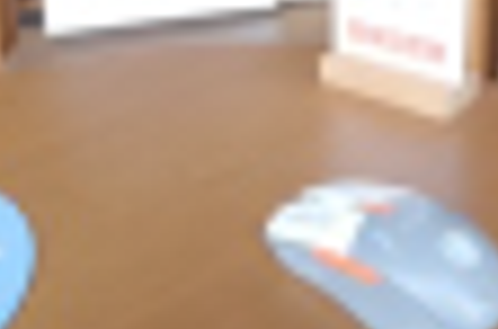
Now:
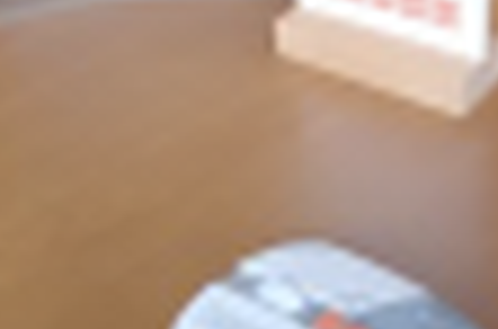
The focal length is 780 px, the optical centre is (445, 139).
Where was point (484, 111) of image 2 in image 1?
[461, 117]
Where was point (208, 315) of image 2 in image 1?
[300, 204]
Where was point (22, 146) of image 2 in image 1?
[143, 129]
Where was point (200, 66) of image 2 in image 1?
[266, 87]
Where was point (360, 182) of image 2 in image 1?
[381, 153]
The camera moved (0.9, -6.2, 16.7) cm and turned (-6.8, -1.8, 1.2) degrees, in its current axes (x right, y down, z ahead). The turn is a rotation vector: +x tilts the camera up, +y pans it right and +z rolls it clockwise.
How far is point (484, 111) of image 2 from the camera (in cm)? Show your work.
In image 1: (461, 117)
Lens distortion: small
Without the rotation = (461, 117) rotated by (6.8, 1.8, -1.2) degrees = (484, 23)
Disparity in y = 23 - 111 = -88 px
Pixels from centre = 23 - 139 = -116 px
Depth = (focal length × move down - pixels from centre × move ahead) / disparity = (780 × (-6.2) - (-116) × 16.7) / (-88) = (-4836 - (-1937.2)) / (-88) = -2898.8 / (-88) = 32.9 cm
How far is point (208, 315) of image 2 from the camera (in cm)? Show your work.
In image 1: (300, 204)
Lens distortion: too large to triangulate
Depth by eye ≈ 21.3 cm
